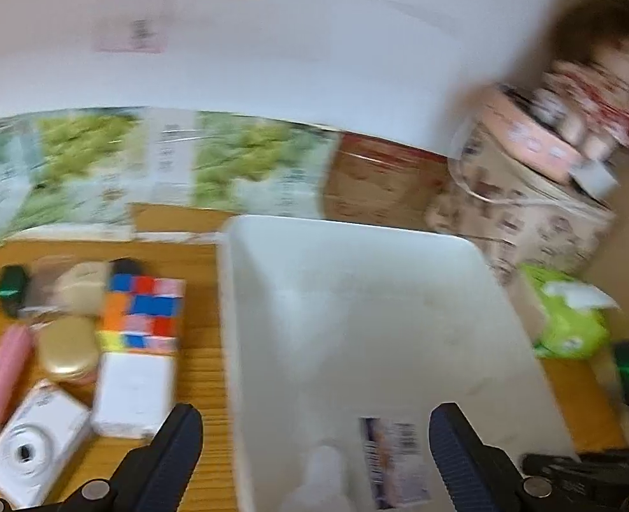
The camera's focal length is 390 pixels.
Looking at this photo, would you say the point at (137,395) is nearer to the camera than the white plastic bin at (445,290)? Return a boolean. True
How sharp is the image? It is somewhat blurry.
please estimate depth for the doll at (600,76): 0.327 m
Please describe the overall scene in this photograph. A white rectangular bin stands on a wooden surface, with the dark fingers of a gripper visible at the lower edge. To its left is a group of small items, including a colourful puzzle cube and a white camera-like object. To its right are a green tissue pack and a patterned container with a doll on top, and a pale wall is behind.
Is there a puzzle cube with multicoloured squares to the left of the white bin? Yes, there is.
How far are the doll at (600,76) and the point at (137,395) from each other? 0.552 m
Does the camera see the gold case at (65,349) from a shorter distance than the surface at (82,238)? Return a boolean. True
